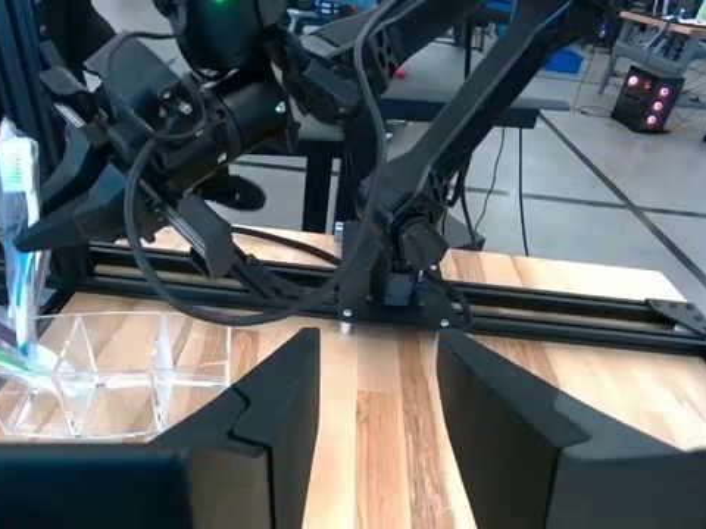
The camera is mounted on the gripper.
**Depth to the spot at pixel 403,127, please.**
855 millimeters

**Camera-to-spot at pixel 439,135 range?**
454 millimeters

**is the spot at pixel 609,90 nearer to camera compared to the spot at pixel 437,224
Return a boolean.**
False

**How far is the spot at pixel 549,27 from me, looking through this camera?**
420 millimeters

